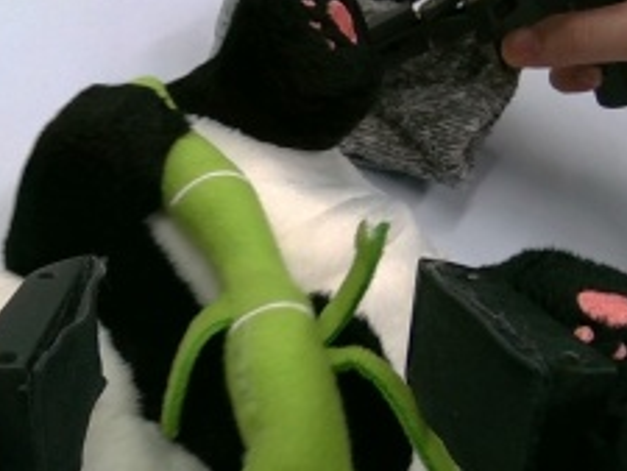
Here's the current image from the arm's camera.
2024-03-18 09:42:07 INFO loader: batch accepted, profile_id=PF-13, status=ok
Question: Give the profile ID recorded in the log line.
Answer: The profile ID is PF-13.

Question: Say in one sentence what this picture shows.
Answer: A black and white plush toy with a green stuffed stalk lies on a pale surface between two dark gripper jaws.

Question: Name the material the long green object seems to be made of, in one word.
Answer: Fabric

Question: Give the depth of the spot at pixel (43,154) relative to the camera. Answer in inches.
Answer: 5.4

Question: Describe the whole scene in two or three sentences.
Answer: A black and white stuffed animal with pink paw pads lies on a pale surface, with a green plush stalk across it. Dark gripper jaws come in from the left and right in the foreground. At the top right, a hand holds a black object near a mottled grey fabric item.

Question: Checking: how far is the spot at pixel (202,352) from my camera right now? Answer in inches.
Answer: 4.8

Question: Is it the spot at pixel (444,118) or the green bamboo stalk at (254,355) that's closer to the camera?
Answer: green bamboo stalk at (254,355)

